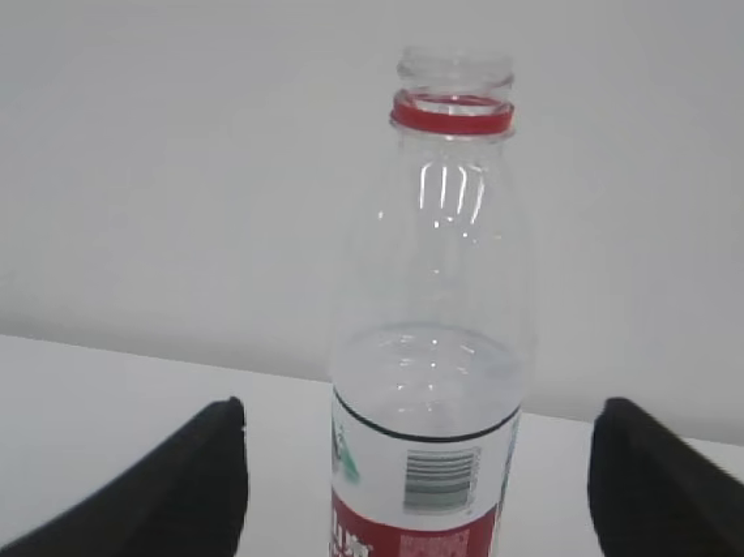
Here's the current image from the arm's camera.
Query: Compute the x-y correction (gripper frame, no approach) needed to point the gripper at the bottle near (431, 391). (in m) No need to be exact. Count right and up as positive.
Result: 0.01, -0.03
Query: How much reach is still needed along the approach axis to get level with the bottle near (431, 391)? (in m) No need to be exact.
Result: 0.05
